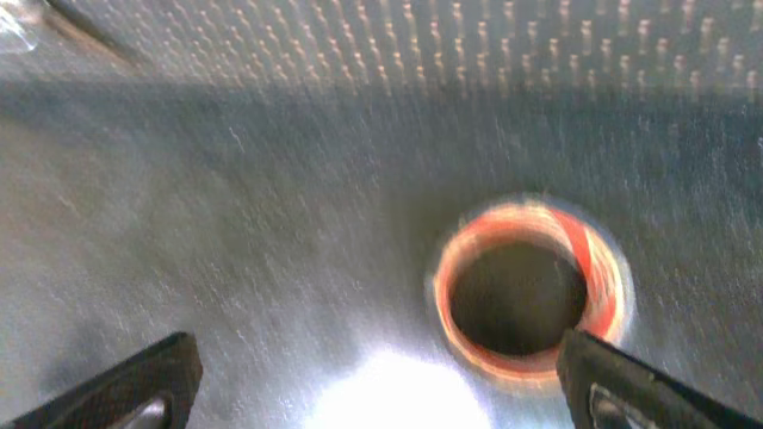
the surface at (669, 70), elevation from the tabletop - 0.02 m
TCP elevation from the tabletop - 0.14 m
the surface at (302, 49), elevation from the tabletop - 0.05 m
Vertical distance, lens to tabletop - 0.24 m
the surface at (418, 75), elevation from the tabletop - 0.02 m
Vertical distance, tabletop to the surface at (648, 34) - 0.05 m
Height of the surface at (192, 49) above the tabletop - 0.05 m
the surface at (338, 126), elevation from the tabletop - 0.00 m
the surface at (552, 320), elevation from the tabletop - 0.00 m
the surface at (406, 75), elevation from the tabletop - 0.02 m
